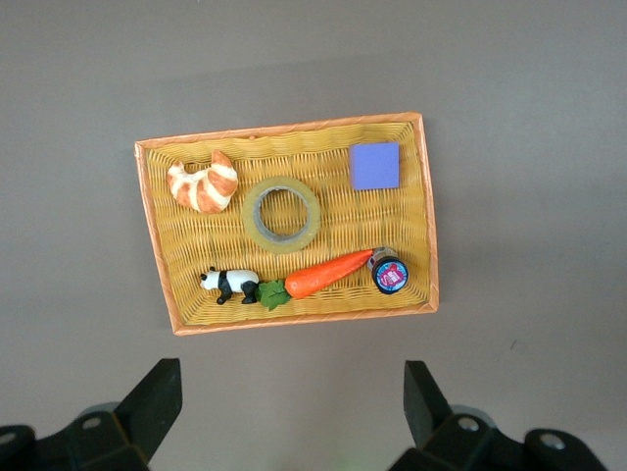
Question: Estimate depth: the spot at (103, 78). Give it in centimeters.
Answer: 56.0

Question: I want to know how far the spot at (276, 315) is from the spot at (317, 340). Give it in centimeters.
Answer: 10.2

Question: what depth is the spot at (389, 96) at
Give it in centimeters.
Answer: 56.3

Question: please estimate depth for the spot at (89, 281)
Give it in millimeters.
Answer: 610

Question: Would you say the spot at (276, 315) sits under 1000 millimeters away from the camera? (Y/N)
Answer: Y

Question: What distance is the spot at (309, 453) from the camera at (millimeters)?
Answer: 659

